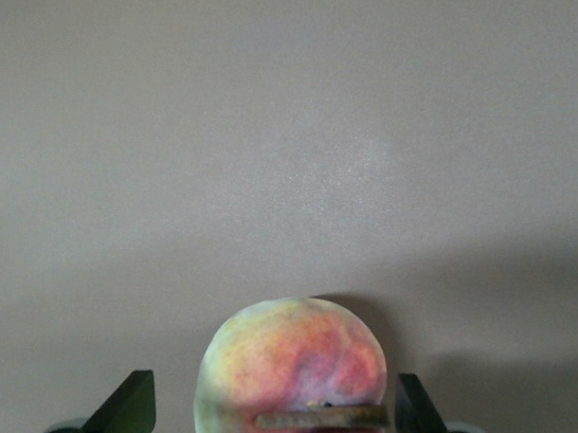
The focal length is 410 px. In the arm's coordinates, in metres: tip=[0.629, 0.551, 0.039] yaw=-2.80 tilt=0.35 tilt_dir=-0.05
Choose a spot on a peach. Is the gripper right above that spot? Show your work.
Peach: at (287, 354)
Going straight down, the gripper lands at: (278, 382)
Offset right in the picture ≈ 0.010 m
Offset up in the picture ≈ 0.018 m
Picture right, in the arm's axes = (cos(yaw), sin(yaw)) = (cos(-2.80), sin(-2.80)) = (-0.942, -0.335)
Picture up, in the arm's axes = (-sin(yaw), cos(yaw)) = (0.335, -0.942)
Move = offset right · picture right + offset up · picture up = 0.010 · (-0.942, -0.335) + 0.018 · (0.335, -0.942) = (-0.003, -0.020) m
New position = tip + move = (0.629, 0.551) + (-0.003, -0.020) = (0.626, 0.531) m
Distance to move = √((-0.003)² + (-0.020)²) = 0.02022 m
Lined up (within 0.02 m)? 0.02022 ≥ 0.02, so no
